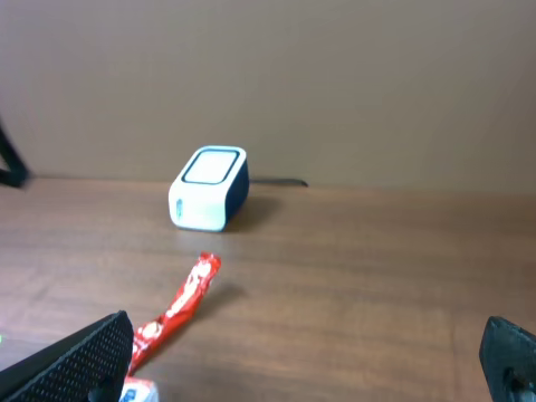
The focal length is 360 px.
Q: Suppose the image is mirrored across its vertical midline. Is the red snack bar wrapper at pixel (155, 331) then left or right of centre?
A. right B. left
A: A
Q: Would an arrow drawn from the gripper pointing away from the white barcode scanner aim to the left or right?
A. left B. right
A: B
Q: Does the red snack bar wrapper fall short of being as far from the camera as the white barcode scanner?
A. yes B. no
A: A
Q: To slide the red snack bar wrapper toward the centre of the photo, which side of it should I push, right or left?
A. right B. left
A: B
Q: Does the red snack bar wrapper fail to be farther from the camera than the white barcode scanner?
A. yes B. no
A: A
